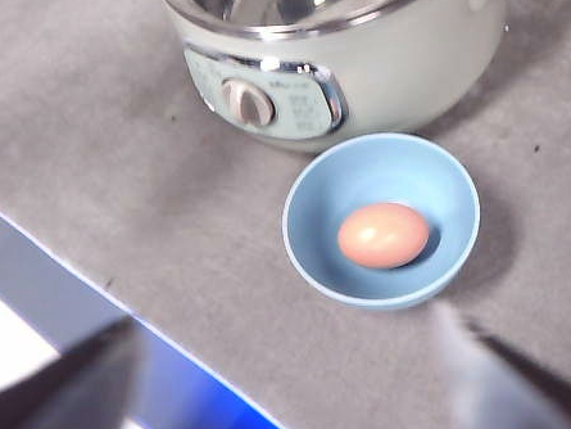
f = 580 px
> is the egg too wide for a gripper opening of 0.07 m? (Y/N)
N
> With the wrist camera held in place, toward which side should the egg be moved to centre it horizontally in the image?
left
